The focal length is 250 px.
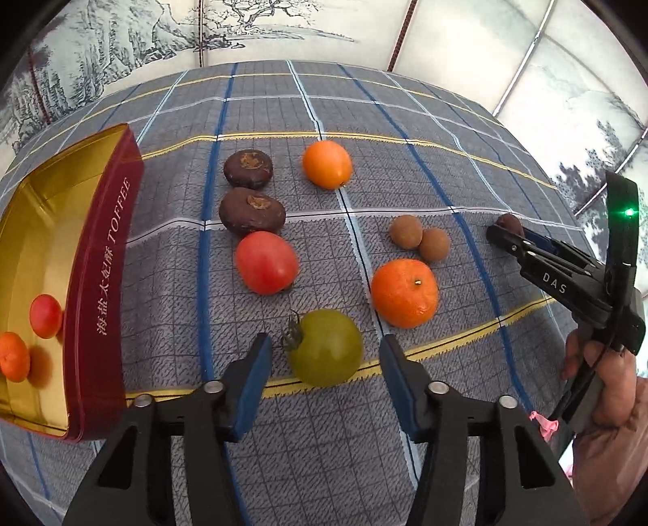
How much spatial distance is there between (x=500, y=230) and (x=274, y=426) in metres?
0.233

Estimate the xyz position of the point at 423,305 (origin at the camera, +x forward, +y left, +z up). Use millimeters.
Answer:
(124, -52, -16)

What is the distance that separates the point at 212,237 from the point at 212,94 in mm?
257

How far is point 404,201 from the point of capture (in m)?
0.201

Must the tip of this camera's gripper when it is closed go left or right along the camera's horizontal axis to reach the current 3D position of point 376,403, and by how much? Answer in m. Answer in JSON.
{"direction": "right", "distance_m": 0.029}

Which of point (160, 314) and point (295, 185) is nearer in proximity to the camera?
point (160, 314)

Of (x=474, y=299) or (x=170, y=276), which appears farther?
(x=474, y=299)

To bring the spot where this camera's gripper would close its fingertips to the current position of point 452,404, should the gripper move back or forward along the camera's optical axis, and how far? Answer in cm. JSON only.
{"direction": "back", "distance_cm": 6.6}

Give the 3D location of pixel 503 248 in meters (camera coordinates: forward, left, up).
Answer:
(0.184, -0.162, 0.024)

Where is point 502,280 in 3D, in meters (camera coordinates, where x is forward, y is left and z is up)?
(0.183, -0.160, -0.006)

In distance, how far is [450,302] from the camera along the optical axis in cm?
16.2

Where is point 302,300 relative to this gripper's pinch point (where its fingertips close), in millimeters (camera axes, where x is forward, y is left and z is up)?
(15, 13, 19)

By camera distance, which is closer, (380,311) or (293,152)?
(380,311)

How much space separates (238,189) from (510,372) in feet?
0.777

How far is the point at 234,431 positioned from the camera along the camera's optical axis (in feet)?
0.199

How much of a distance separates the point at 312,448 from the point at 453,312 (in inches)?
5.05

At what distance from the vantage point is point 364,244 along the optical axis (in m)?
0.171

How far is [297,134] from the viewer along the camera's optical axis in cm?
22.1

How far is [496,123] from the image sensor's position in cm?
43.5

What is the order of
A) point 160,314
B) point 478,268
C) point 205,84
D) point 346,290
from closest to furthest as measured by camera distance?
point 160,314
point 346,290
point 478,268
point 205,84

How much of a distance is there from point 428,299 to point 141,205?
0.219 meters

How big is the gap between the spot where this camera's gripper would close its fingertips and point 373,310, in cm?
3.8

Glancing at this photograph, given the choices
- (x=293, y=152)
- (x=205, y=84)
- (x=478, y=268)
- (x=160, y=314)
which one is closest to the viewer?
(x=160, y=314)

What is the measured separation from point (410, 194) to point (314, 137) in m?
0.109

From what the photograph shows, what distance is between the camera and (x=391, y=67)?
48.6cm

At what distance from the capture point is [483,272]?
181 millimetres

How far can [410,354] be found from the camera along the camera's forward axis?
14.1 cm
